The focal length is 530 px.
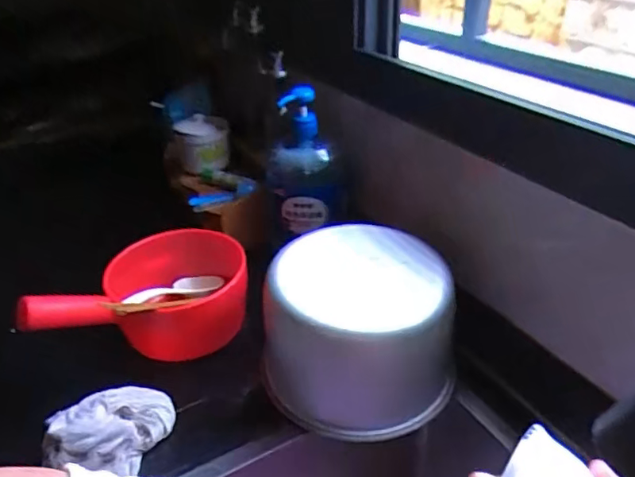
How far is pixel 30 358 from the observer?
179.8 cm

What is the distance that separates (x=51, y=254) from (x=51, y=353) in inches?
14.98

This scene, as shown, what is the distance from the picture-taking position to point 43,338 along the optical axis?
177.5cm

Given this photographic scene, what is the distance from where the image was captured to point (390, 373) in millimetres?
540

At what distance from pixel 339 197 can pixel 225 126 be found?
0.900 ft

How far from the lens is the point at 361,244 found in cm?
62.5

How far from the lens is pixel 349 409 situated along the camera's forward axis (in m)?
0.560

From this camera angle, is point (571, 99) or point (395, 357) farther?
point (571, 99)

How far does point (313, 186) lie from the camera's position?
30.31 inches

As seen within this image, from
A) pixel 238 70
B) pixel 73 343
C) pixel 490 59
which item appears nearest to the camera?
pixel 490 59

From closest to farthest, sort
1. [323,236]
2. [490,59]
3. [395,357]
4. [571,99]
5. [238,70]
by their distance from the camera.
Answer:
[395,357], [323,236], [571,99], [490,59], [238,70]

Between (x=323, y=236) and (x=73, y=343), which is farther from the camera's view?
(x=73, y=343)

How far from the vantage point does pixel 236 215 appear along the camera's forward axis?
32.67 inches

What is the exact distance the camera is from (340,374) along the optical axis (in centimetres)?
54.5

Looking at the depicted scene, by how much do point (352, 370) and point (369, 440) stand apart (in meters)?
0.087

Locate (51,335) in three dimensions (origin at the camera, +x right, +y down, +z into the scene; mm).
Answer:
(-898, 329, 1777)

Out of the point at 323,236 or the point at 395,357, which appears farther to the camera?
the point at 323,236

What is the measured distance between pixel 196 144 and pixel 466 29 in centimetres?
51.7

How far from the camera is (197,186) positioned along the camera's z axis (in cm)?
91.6

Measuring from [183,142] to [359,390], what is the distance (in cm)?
54.7

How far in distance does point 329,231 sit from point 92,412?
333 mm

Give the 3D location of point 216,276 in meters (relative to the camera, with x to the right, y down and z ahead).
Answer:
(-0.148, 0.055, 0.766)

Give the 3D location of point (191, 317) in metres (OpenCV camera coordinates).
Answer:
(-0.144, 0.090, 0.600)
